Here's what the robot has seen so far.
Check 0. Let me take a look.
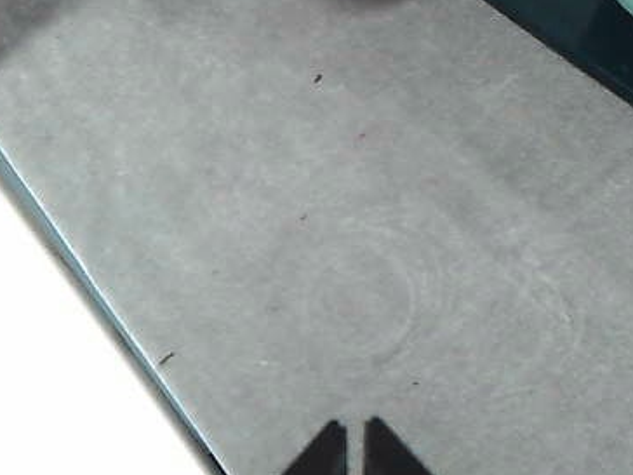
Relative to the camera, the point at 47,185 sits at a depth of 42.8 centimeters.
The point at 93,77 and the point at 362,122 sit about 16.5 centimeters from each other.
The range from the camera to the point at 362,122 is 38.2 centimeters.
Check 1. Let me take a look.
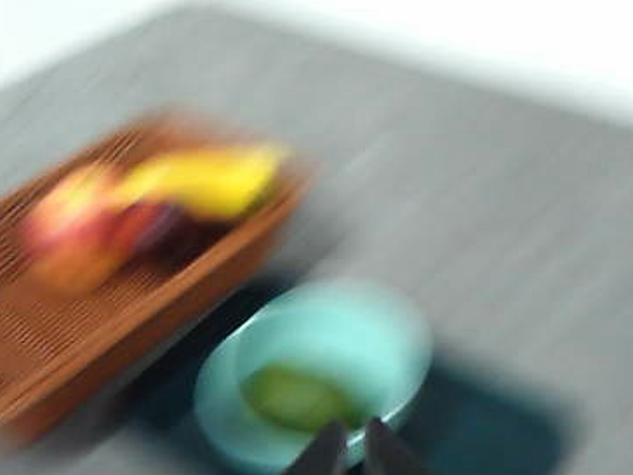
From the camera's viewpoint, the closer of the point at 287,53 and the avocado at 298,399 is the avocado at 298,399.
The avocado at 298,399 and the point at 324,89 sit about 46.1 centimeters from each other.
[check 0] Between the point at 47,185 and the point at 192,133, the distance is 8.5 centimeters.
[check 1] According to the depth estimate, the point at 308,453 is 10.9 centimeters from the camera.
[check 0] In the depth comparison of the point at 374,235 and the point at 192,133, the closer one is the point at 374,235.
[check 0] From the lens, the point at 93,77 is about 44.9 centimeters away.
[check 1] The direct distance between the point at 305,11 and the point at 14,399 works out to 63.5 centimeters.
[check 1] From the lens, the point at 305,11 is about 95.0 centimeters away.
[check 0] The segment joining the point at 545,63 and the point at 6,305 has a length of 28.9 centimeters.
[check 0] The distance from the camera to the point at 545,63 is 36.4 centimeters.
